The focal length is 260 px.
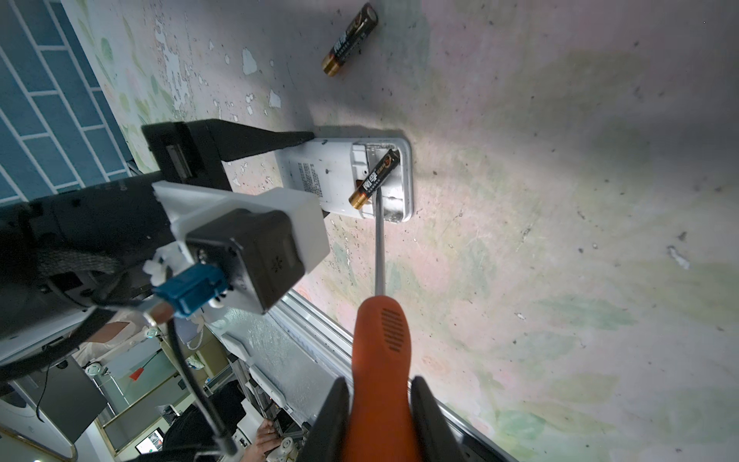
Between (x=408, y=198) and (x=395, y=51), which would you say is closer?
(x=395, y=51)

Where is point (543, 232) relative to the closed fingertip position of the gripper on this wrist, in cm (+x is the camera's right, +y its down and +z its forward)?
(9.1, -5.5, 4.6)

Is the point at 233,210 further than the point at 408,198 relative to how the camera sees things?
No

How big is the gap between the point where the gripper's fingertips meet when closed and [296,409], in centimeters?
70.3

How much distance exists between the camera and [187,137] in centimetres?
14.0

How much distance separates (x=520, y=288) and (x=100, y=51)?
0.63m

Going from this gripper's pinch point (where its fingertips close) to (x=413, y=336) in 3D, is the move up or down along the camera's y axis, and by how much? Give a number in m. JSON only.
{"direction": "down", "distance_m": 0.034}

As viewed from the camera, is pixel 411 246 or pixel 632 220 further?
pixel 411 246

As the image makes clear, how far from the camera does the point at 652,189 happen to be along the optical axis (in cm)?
10.9

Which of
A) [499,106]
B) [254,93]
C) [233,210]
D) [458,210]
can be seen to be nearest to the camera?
[233,210]

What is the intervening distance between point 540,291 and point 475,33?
134mm

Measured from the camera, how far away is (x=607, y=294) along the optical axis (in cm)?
13.6

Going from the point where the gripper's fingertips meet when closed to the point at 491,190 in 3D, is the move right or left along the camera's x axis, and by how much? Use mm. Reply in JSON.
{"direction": "right", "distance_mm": 66}

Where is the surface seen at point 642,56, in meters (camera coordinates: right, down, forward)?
(0.097, -0.064, 0.095)

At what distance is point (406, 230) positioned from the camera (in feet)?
0.64

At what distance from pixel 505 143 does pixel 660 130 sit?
5.5cm

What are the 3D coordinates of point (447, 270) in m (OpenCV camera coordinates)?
(0.052, 0.019, 0.190)

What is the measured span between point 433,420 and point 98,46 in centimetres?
62.6

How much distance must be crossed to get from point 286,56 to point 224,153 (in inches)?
3.68

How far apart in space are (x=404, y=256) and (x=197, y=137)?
0.497ft

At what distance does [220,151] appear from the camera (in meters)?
0.15

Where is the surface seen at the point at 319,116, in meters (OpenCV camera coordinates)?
(-0.043, -0.089, 0.197)

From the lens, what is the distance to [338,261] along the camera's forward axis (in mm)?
268

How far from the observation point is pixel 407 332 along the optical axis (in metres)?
0.08

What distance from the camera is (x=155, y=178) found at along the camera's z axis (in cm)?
14.6

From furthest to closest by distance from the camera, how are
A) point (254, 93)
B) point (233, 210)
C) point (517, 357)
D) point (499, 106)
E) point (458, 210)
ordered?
point (254, 93)
point (517, 357)
point (458, 210)
point (499, 106)
point (233, 210)

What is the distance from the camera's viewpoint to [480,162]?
0.14 metres
